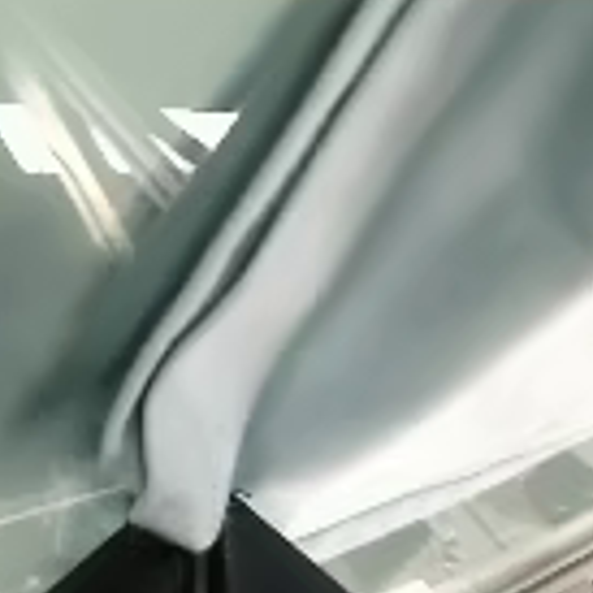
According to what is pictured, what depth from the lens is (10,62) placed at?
0.102 meters

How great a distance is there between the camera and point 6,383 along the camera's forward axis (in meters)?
0.136

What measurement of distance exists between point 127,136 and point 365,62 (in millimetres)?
33

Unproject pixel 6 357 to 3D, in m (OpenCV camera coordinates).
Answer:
(-0.038, 0.008, 0.132)

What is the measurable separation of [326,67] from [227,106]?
0.014 metres

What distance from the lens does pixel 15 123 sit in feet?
0.351

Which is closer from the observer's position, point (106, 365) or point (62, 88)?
point (62, 88)

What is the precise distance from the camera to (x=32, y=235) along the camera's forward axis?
0.394 feet

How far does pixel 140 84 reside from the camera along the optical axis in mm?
114

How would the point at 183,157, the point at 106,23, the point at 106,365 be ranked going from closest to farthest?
the point at 106,23
the point at 183,157
the point at 106,365

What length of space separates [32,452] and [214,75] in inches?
2.55

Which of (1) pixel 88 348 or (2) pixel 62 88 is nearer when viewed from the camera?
(2) pixel 62 88

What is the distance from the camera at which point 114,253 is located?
0.132m

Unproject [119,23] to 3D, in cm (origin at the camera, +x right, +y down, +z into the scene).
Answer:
(-1.8, -2.8, 10.7)

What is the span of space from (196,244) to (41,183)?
0.101ft

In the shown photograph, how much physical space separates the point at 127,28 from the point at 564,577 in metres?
0.498

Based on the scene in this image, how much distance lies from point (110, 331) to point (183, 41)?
0.147ft

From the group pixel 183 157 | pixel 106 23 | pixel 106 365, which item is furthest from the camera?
pixel 106 365

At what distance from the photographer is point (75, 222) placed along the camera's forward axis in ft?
0.404

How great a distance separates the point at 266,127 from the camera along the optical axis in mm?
133

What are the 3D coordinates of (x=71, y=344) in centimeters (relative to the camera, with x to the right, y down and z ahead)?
(-3.0, 0.6, 13.9)

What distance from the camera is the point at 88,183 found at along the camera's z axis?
0.120 metres

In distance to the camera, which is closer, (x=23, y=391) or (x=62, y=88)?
(x=62, y=88)
